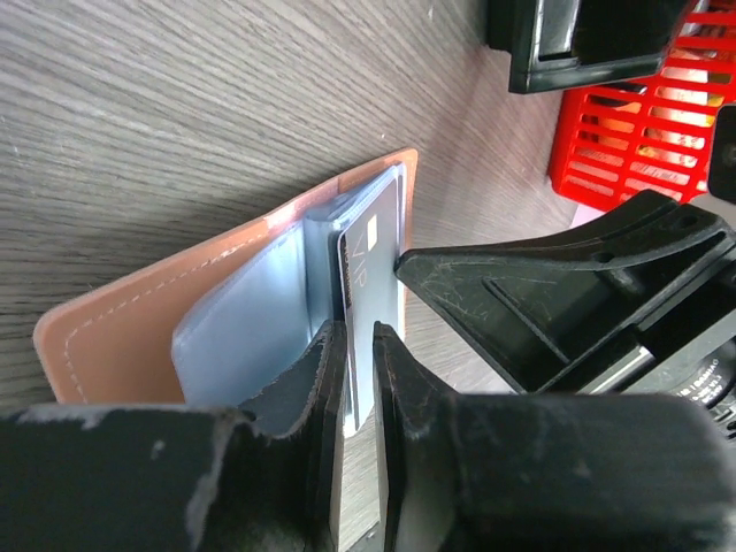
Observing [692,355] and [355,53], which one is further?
[692,355]

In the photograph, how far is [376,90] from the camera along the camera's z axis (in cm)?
16.3

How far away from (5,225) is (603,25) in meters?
0.235

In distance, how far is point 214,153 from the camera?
0.115 meters

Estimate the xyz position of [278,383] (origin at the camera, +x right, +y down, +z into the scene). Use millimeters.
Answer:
(-19, 22, 94)

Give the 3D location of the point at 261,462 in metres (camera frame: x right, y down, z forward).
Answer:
(-0.010, 0.017, 0.041)

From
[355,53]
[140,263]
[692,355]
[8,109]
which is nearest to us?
[8,109]

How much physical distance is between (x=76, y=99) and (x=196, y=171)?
0.031 metres

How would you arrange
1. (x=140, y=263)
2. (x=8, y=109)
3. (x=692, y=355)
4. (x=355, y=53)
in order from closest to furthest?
(x=8, y=109), (x=140, y=263), (x=355, y=53), (x=692, y=355)

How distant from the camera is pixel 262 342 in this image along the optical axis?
124 millimetres

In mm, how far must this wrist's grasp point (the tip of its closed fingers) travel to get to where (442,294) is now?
54

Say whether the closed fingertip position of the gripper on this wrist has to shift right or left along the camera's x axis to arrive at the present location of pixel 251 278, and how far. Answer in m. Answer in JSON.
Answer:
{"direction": "left", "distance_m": 0.027}

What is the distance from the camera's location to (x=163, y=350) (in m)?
0.101

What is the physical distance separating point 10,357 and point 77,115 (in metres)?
0.050

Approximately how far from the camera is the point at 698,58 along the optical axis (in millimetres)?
316

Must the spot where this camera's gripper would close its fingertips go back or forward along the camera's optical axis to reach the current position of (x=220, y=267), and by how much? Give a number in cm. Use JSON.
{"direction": "back", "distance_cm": 3.8}

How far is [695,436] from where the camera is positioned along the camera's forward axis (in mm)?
33

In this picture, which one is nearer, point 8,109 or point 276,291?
point 8,109

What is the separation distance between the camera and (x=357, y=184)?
0.165 m

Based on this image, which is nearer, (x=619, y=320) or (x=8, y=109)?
(x=8, y=109)

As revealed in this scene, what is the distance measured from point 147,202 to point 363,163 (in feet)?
0.278

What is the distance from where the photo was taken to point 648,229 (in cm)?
17.6

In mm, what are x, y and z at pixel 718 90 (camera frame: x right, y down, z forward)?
(242, -131, 310)

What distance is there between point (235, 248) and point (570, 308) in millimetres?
139

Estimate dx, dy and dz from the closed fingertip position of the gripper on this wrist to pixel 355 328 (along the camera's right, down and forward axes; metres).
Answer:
(-0.001, -0.001, 0.005)

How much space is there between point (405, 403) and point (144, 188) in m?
0.075

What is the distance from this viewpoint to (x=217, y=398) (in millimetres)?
113
